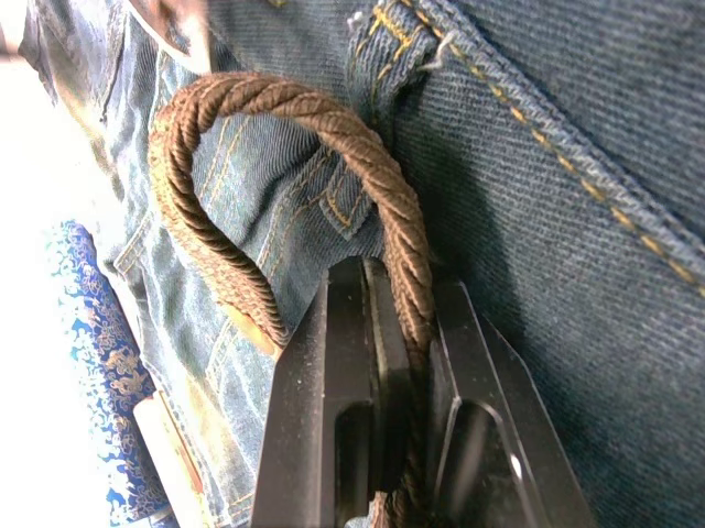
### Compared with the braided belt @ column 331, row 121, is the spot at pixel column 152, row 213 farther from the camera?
yes

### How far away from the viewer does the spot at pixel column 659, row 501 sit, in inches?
About 2.7 inches.

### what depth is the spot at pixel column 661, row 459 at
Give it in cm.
It's about 6.6 centimetres away.

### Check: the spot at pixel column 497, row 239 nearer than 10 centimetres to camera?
yes

